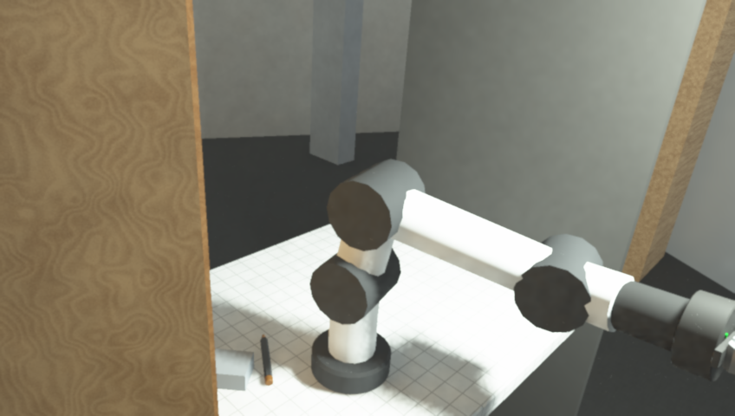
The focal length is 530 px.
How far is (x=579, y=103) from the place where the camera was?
2.979 feet

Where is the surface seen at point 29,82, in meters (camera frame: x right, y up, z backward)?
(-0.157, 0.058, -0.249)

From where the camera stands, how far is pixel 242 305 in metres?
0.840

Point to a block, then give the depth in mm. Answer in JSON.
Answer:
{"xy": [233, 368], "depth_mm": 676}

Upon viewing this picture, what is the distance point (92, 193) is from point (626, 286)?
1.612ft

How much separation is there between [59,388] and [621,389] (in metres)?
1.935

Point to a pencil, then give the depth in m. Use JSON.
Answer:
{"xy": [266, 360], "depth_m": 0.715}

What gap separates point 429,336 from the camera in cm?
80.1

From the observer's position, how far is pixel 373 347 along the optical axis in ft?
2.280

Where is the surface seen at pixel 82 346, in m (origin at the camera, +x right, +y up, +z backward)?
(-0.167, -0.081, -0.313)

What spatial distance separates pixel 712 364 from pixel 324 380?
42.6 cm

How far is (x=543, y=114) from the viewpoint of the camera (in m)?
0.957

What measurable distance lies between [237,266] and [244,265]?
0.012m

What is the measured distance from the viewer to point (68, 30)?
0.246m

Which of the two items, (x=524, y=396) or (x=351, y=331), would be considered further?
(x=524, y=396)

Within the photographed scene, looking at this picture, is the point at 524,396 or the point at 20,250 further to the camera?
the point at 524,396

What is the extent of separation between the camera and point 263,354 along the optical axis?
28.71 inches

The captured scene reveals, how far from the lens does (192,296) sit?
0.327 metres

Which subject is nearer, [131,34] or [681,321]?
[131,34]
